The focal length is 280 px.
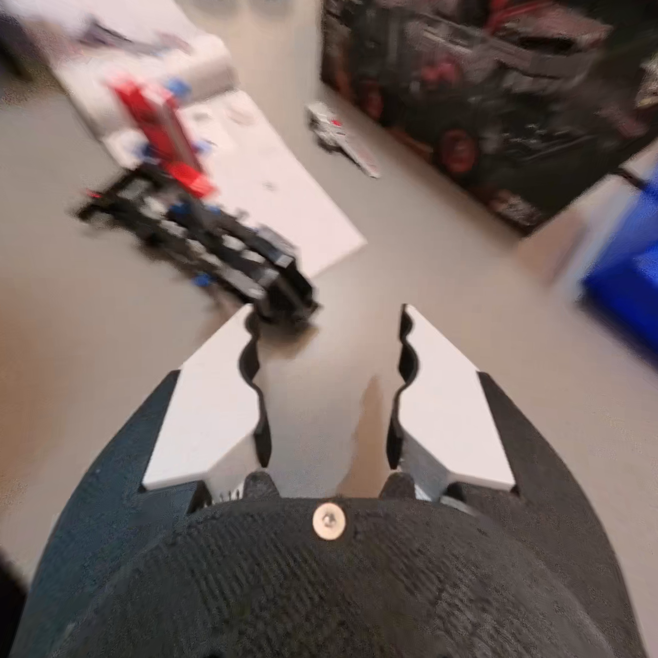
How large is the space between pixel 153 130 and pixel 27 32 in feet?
1.060

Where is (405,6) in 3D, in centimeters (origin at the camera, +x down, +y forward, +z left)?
(-23.0, 19.7, -5.5)

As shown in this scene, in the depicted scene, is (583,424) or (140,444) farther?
(583,424)

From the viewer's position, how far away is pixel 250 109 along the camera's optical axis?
0.838 ft

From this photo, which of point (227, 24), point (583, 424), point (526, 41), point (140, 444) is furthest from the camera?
point (227, 24)

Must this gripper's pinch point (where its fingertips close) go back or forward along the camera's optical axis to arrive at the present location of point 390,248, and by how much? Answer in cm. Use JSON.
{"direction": "forward", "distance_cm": 8.8}

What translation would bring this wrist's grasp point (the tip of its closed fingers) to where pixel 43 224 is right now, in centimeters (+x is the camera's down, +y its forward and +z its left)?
(-6.4, 5.4, 21.4)

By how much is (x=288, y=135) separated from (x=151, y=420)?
278 millimetres

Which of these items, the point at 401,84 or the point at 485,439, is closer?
the point at 485,439

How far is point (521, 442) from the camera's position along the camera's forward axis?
0.221ft

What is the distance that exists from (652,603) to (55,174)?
539mm

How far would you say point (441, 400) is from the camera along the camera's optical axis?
79 millimetres

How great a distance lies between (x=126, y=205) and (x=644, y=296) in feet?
1.288

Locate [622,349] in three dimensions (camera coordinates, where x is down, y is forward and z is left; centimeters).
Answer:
(1.8, 24.3, -25.8)

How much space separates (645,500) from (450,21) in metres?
0.374

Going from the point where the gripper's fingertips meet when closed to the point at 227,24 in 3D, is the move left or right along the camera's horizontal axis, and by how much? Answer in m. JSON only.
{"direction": "left", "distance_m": 0.106}

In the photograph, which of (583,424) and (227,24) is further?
(227,24)

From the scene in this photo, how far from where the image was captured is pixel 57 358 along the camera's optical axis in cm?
18.5

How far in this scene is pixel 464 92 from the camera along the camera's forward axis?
21.1cm

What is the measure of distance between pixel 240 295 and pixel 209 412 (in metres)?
0.104

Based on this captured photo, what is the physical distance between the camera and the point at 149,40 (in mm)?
265

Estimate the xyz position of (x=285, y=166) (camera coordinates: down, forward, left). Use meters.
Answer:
(-0.146, 0.249, 0.039)

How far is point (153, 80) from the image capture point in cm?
22.5

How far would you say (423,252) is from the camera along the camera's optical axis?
0.801ft

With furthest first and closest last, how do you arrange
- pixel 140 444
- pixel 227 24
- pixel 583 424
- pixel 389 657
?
pixel 227 24 > pixel 583 424 > pixel 140 444 > pixel 389 657

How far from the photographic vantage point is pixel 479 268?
0.247 meters

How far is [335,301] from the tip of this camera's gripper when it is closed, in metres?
0.069
